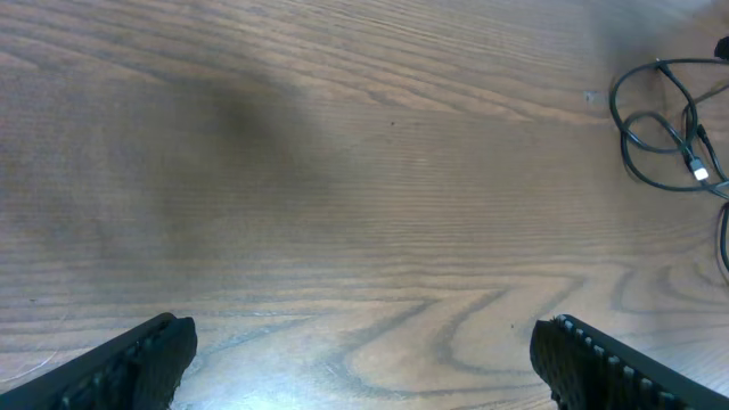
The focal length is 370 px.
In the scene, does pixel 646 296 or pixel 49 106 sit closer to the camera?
pixel 49 106

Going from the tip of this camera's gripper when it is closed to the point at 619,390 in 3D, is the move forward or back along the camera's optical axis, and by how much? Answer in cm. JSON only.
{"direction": "back", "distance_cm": 2.9}

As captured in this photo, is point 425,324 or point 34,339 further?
point 425,324

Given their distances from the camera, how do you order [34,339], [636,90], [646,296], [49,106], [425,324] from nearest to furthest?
[34,339] < [49,106] < [425,324] < [646,296] < [636,90]

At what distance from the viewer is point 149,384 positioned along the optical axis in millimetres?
78

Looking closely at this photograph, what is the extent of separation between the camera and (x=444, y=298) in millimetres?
323

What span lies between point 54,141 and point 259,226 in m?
0.139

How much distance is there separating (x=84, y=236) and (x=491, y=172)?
342 mm

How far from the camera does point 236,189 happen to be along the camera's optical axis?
0.274 meters

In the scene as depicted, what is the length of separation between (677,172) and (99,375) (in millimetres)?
666

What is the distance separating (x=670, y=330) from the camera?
435 millimetres

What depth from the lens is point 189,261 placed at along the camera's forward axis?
0.825 feet

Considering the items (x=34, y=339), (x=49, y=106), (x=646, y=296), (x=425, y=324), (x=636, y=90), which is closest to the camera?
(x=34, y=339)

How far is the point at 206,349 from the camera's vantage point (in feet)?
0.800

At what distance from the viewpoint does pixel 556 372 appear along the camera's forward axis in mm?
86

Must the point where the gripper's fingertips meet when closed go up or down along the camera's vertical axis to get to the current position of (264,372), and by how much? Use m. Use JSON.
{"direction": "down", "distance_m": 0.082}

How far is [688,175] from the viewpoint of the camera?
526mm

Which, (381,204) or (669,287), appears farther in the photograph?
(669,287)

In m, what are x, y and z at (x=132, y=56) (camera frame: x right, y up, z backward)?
(-0.170, 0.108, -0.266)

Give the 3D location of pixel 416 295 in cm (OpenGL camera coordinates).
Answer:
(4.2, -7.6, -31.3)

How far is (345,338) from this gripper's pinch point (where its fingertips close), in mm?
199

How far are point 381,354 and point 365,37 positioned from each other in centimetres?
28.5

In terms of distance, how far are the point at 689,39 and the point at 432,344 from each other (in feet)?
2.316

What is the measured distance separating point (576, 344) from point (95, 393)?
93mm

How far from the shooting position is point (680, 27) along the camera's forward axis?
0.617 metres

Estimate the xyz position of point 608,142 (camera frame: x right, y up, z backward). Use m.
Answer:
(0.308, 0.080, -0.467)

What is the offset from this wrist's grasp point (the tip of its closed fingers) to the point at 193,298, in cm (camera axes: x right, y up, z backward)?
(-11.6, -2.9, -15.2)
